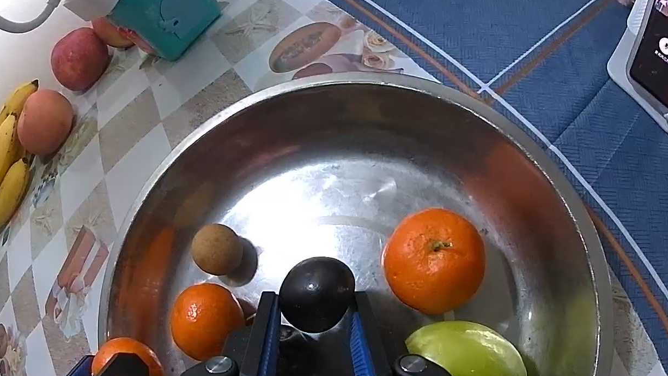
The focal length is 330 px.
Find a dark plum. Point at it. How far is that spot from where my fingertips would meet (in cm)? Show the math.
Where the fingertips would meet: pixel (312, 308), depth ≈ 12.9 cm
Dark plum: pixel (316, 300), depth ≈ 10.8 cm
Forward = object depth - fingertip depth = 10.8 - 12.9 = -2.1 cm
Right of the fingertips ≈ 0.1 cm
Down from the fingertips ≈ -0.8 cm
Straight-line distance = √(forward² + right² + down²) = √((-2.1)² + 0.1² + (-0.8)²) = 2.2 cm
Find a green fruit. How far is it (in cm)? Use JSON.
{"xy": [467, 355], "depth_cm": 9.4}
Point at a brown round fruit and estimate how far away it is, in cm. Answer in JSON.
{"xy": [217, 248], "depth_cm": 15.3}
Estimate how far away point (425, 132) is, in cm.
14.0
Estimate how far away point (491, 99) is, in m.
0.152
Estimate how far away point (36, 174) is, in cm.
29.8
